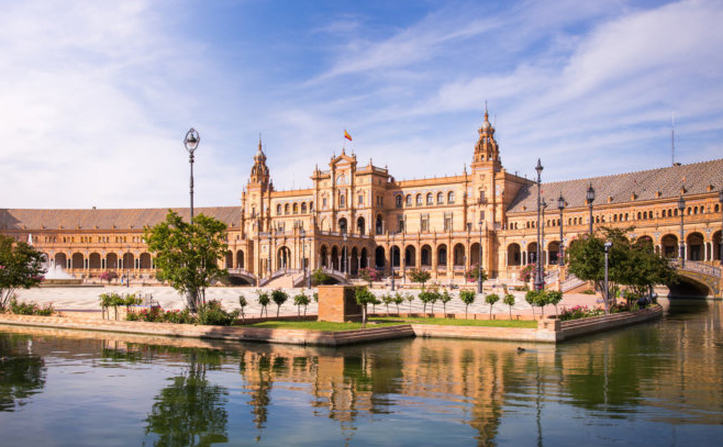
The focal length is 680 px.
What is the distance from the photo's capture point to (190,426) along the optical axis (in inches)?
466

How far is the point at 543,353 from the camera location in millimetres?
22693

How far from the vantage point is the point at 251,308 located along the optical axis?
135ft

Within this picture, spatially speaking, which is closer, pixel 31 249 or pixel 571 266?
pixel 31 249

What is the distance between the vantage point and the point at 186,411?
13.1m

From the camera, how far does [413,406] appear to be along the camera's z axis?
45.1 feet

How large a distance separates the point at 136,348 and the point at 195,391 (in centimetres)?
867

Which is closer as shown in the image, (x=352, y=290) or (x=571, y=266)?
(x=352, y=290)

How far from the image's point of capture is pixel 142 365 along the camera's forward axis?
1904cm

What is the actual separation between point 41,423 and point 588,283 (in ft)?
164

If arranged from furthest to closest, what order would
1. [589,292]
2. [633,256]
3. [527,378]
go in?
1. [589,292]
2. [633,256]
3. [527,378]

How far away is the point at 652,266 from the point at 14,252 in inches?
1424

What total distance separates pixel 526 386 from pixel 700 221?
61.8 metres

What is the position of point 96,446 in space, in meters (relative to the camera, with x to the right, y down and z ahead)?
(-4.20, 3.53, 10.41)

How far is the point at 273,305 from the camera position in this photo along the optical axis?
42159 millimetres

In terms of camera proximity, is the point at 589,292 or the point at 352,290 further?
the point at 589,292

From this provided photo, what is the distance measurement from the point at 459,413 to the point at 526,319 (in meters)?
17.8

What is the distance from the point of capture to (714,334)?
29.3 m

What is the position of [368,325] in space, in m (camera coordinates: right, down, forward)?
(0.28, 4.12, 27.16)

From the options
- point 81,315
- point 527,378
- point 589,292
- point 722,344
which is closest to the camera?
point 527,378

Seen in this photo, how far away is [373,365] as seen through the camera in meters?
19.6

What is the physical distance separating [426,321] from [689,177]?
197ft

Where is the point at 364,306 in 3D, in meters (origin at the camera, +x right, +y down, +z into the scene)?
(0.10, 3.34, 26.93)
